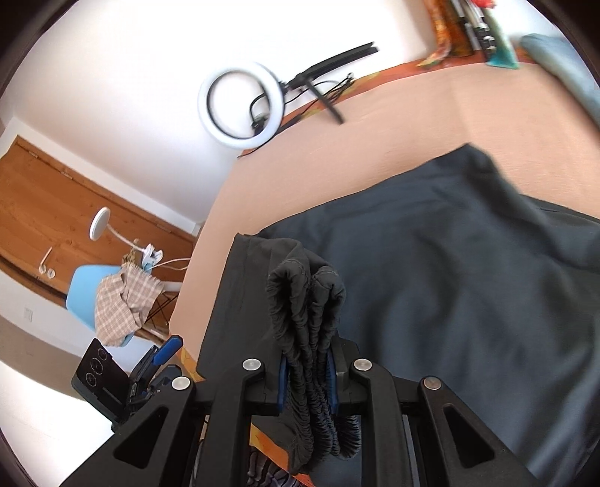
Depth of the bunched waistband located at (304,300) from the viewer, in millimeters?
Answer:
roughly 82 mm
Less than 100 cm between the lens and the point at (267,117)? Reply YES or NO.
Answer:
YES
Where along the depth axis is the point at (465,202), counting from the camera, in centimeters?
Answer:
roughly 13.1 cm
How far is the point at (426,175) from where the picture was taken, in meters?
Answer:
roughly 0.157 m
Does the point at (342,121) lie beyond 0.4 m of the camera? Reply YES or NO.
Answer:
NO
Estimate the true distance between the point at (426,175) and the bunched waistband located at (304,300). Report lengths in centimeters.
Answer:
roughly 14.7 cm
